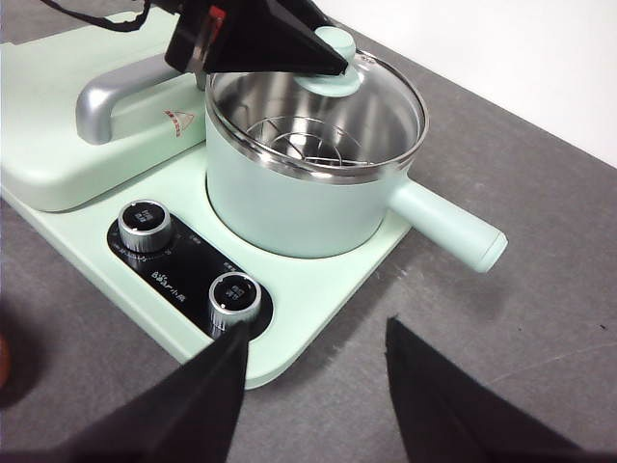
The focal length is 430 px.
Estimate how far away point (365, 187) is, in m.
0.278
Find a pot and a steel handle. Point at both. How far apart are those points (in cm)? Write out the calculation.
Pot: at (309, 164), depth ~ 25.7 cm
Steel handle: at (97, 100), depth ~ 29.4 cm
Offset in the image plane ~ 15.1 cm
Depth offset = 29.4 - 25.7 = 3.7 cm
Total distance = sqrt(offset in the image plane**2 + depth offset**2) = sqrt(15.1**2 + 3.7**2) = 15.5 cm
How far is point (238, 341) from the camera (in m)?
0.107
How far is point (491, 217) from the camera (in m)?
0.481
